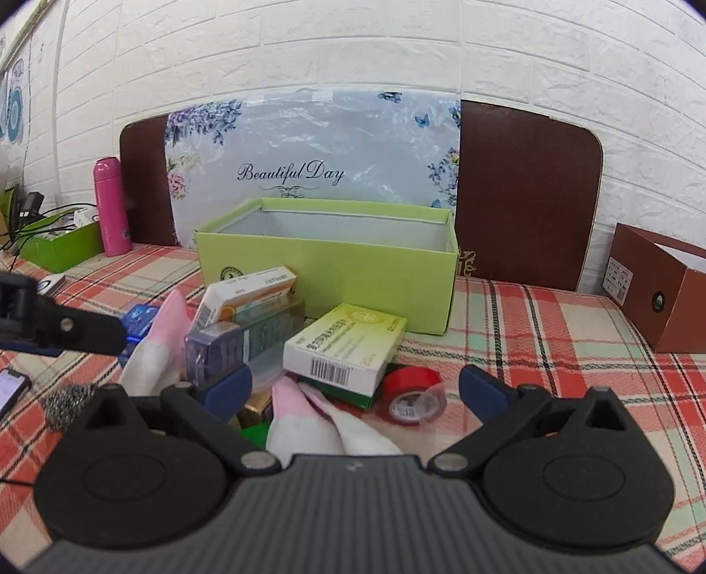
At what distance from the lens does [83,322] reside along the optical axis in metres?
0.106

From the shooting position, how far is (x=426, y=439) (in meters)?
0.213

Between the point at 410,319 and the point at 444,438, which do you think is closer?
the point at 444,438

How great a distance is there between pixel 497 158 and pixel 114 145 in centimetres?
75.3

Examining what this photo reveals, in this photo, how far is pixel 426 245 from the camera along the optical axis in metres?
0.437

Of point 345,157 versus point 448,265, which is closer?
point 448,265

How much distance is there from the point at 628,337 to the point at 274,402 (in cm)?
39.8

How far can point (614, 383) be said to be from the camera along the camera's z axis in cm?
23.9

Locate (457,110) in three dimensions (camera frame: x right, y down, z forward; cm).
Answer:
(13.6, -22.8, 36.9)

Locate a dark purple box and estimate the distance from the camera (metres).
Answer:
[220,349], 0.195 metres

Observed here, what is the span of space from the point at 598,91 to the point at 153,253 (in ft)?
2.571

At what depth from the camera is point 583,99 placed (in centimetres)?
32.6

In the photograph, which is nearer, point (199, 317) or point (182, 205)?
point (199, 317)

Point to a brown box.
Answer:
[657,291]

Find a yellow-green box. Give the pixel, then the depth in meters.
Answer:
(348, 349), 0.228 meters

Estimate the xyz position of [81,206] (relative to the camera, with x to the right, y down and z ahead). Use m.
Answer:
(-0.645, -0.187, 0.565)

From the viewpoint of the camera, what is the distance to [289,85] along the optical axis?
42.4cm

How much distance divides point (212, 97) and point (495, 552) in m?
0.611

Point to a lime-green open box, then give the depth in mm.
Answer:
[326,273], 317 mm

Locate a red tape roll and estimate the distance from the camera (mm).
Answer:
(410, 393), 212 mm

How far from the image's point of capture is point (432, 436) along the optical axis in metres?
0.216

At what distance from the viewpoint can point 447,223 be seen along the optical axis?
1.340 ft
